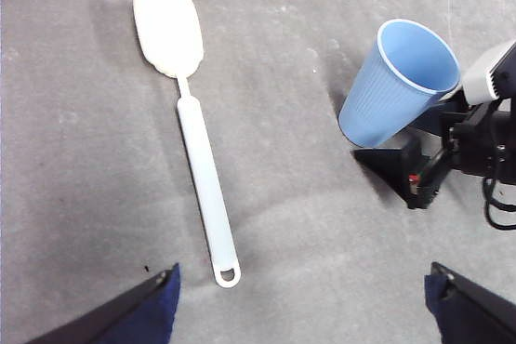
Q: For the longest reach from an image edge to the blue ribbed cup, should the arm enter from the left or right edge?
A: left
Q: Coming at the blue ribbed cup from the side nearest the gripper: is that from the left or right in the image?
A: left
